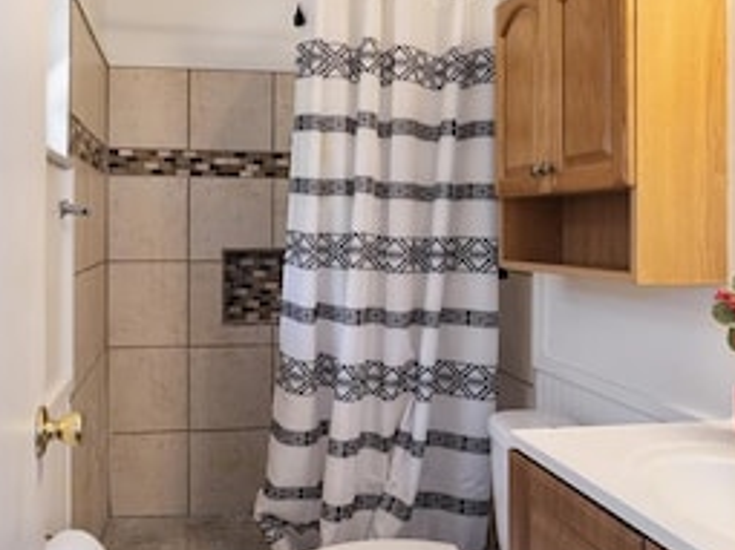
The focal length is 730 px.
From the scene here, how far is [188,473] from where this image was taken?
280 centimetres

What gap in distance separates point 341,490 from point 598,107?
132 cm

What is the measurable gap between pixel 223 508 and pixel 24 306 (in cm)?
215

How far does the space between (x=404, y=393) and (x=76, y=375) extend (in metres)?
0.97

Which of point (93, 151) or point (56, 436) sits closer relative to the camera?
point (56, 436)

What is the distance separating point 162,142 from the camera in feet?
8.98

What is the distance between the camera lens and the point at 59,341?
178cm

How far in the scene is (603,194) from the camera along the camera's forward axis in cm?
187

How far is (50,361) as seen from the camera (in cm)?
174

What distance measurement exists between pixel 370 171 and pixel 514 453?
1.05m

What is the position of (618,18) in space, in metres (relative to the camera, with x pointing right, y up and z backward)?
(0.49, 0.52, -1.48)

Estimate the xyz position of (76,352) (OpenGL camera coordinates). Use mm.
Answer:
(-807, -207, -1937)

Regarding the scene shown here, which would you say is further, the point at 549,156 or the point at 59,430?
the point at 549,156

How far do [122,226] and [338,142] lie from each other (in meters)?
1.03

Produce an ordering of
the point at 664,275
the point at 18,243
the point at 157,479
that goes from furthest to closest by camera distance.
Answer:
1. the point at 157,479
2. the point at 664,275
3. the point at 18,243

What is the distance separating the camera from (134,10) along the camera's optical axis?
268 centimetres

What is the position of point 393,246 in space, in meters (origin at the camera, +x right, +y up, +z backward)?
(0.06, 0.10, -2.23)

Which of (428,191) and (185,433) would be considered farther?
(185,433)

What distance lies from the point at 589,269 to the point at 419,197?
2.12 ft

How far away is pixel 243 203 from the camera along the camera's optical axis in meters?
2.86

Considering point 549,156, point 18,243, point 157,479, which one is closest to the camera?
point 18,243

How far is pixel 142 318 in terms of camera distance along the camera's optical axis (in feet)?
9.05

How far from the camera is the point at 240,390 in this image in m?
2.86
